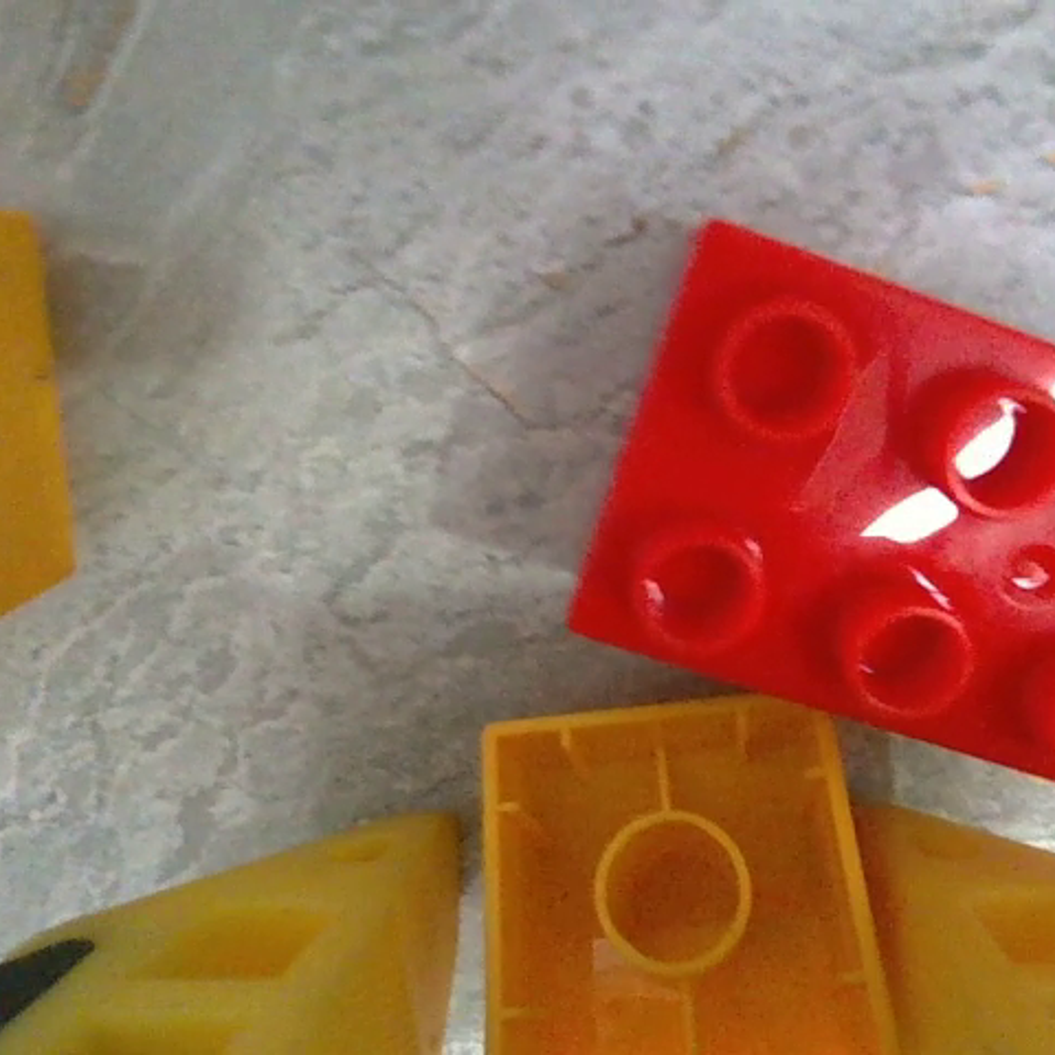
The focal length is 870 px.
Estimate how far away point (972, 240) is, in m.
0.07
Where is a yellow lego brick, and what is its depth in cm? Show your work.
Location: (678, 911)
Endpoints: (487, 882), (861, 874)
Size in pixels = √((861 − 487)² + (882 − 874)²) = 374 px
Real size ≈ 3.3 cm
Distance from the camera = focal length × real size ÷ size in pixels = 870 × 3.3 ÷ 374 = 7.7 cm
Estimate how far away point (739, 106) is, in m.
0.07
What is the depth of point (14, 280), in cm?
6.9
